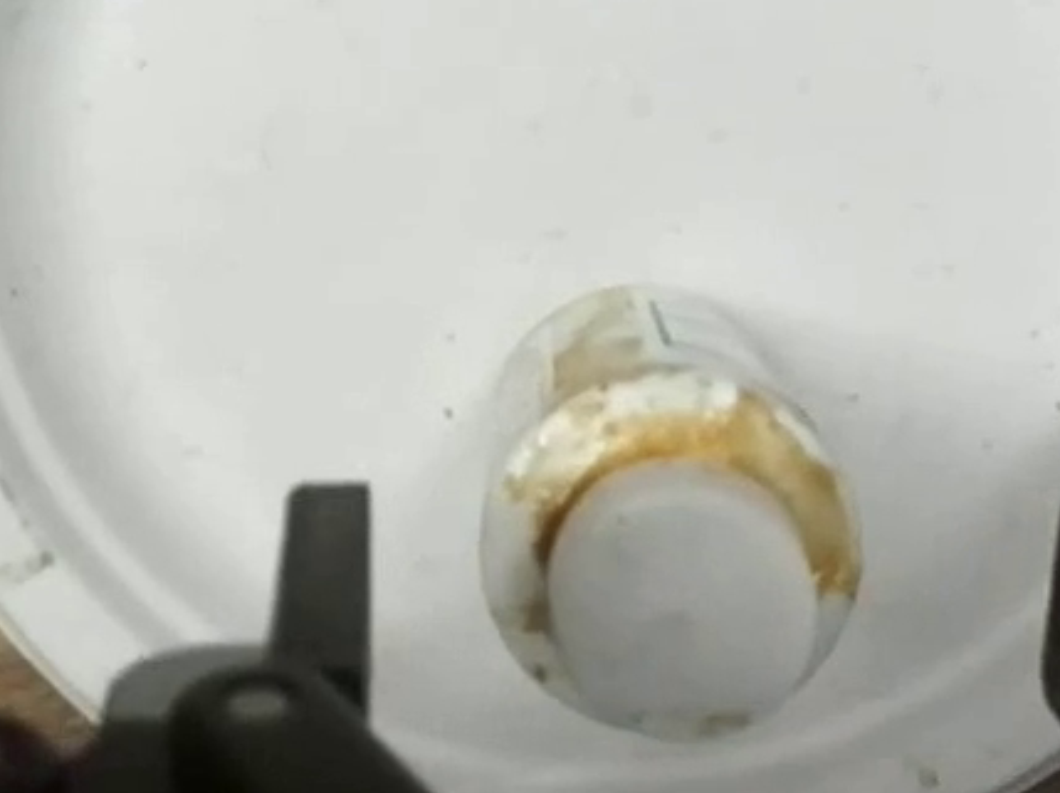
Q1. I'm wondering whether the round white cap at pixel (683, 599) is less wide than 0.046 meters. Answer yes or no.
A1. Yes

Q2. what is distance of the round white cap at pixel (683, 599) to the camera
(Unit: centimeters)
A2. I'd say 17.9 centimeters.

